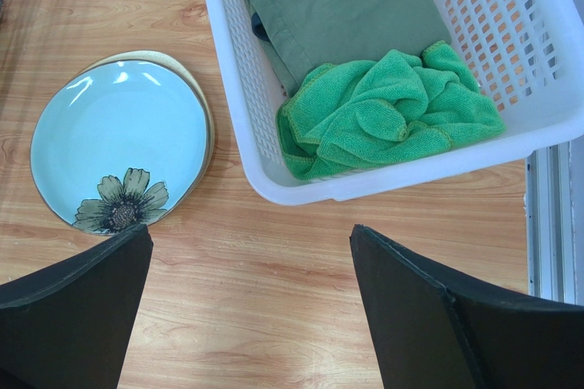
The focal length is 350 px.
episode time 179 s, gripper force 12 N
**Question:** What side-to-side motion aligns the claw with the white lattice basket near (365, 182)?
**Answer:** right 3.3 inches

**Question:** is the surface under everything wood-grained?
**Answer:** Yes, it has a wood-grain look.

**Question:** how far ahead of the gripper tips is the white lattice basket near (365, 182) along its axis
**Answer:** 3.4 inches

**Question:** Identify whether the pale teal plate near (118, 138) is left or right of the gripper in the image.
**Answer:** left

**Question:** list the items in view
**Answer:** Light blue flower plate with another plate edge under it, white basket, bright green cloth, dark grey-green fabric, a metal rail at the right, and the gripper fingers.

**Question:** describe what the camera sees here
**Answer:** A top-down view past two dark gripper fingers shows a light blue plate with a flower design next to a white plastic basket holding green cloths, all on a wood-look surface.

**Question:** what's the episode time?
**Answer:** The episode time is 179 s.

